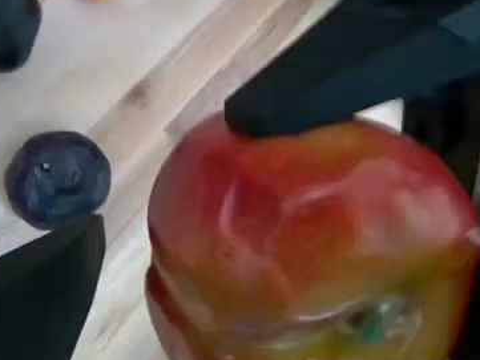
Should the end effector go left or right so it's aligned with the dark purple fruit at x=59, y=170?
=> Left.
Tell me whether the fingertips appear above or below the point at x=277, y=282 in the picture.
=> Above.
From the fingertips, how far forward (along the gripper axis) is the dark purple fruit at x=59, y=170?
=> 147mm.
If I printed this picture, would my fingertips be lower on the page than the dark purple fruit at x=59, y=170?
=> Yes.
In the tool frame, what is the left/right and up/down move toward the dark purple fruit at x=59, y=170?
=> Left by 106mm, down by 42mm.
